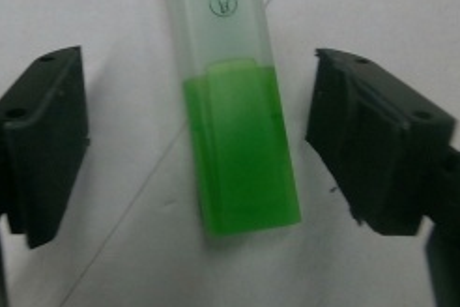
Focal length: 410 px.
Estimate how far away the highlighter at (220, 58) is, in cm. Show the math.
Physical size ≈ 2.3 cm
Opposite edges: (180, 65), (270, 51)
Apparent size = √((270 - 180)² + (65 - 51)²) = 91 px
Depth = focal length × physical size / apparent size = 410 × 2.3 / 91 = 10.4 cm
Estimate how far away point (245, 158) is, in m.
0.097
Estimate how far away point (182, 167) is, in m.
0.111
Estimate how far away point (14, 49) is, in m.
0.113
